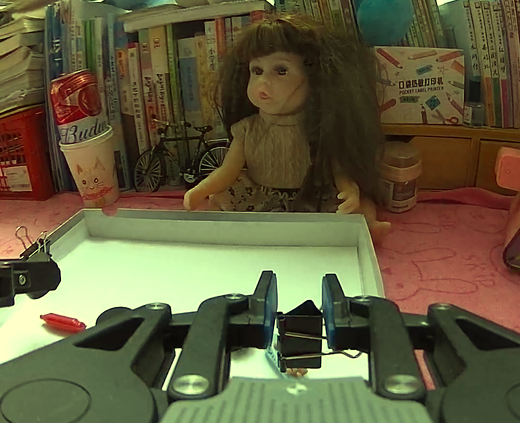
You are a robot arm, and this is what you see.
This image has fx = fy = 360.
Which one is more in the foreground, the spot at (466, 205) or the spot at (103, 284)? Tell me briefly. Looks like the spot at (103, 284).
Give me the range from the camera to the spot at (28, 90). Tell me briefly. Maybe 44.3 centimetres.
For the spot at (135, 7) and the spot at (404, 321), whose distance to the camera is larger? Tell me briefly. Looks like the spot at (135, 7).
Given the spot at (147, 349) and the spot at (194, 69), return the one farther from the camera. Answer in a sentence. The spot at (194, 69) is the farther one.
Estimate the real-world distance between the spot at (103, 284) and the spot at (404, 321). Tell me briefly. Looks like 28.4 centimetres.
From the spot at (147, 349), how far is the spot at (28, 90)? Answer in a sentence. It's about 53.4 centimetres.
